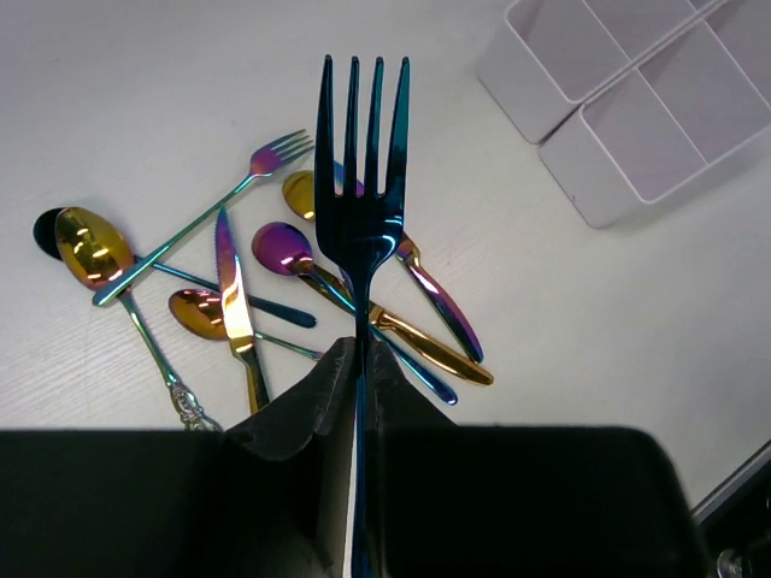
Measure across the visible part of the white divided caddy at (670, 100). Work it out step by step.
Physical size ≈ 10.5 cm
Edge pixels: (641, 61), (716, 162)
Apparent size = sqrt((716 - 641)^2 + (162 - 61)^2) = 126 px
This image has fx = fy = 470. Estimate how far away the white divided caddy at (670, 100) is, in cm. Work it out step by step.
Distance = focal length * physical size / apparent size = 470 * 10.5 / 126 = 39.2 cm
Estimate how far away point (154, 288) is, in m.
0.353
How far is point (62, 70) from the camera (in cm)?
36.8
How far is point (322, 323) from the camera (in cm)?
37.0
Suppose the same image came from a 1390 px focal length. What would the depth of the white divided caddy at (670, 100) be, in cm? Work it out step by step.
Distance = focal length * physical size / apparent size = 1390 * 10.5 / 126 = 115.8 cm
